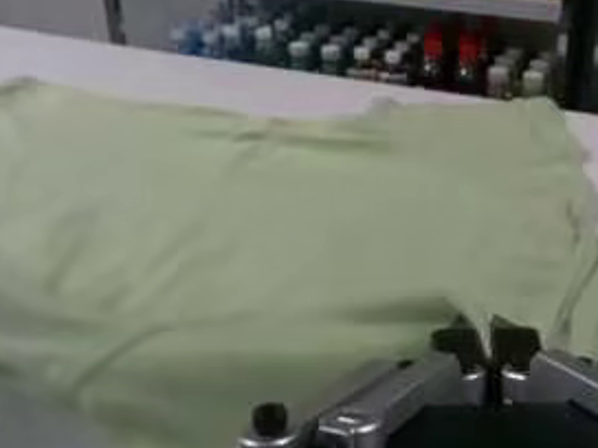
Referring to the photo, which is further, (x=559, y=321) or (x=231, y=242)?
(x=231, y=242)

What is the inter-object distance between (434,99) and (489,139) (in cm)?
10.3

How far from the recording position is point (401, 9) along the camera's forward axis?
1.640 meters

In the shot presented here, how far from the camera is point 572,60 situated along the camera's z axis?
1203 millimetres

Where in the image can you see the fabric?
(150,244)

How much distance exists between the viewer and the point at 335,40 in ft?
5.187

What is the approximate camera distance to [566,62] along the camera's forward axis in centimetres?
120.3

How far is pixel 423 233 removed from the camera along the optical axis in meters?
0.464

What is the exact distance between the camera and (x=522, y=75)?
1.429 meters

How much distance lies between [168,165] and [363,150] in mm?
145

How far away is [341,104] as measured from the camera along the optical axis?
664mm

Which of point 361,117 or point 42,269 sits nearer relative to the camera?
point 42,269

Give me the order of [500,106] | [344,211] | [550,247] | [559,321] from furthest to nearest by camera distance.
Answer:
1. [500,106]
2. [344,211]
3. [550,247]
4. [559,321]

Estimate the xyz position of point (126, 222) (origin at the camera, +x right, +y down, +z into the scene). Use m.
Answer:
(-0.107, -0.002, 0.510)

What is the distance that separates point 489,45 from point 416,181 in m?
1.026

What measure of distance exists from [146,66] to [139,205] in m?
0.290

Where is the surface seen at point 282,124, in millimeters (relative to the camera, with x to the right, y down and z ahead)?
(-11, -83, 615)

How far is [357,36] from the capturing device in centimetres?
161.8
